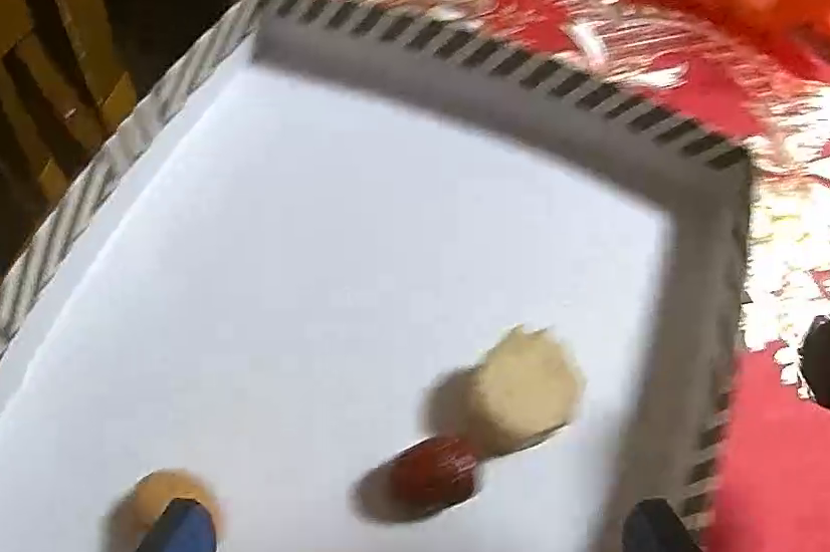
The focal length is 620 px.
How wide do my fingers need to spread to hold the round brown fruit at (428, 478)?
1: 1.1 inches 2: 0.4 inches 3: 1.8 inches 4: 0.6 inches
1

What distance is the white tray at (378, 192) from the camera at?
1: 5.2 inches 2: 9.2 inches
2

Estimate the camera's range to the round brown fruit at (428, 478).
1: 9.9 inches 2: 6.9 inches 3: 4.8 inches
2

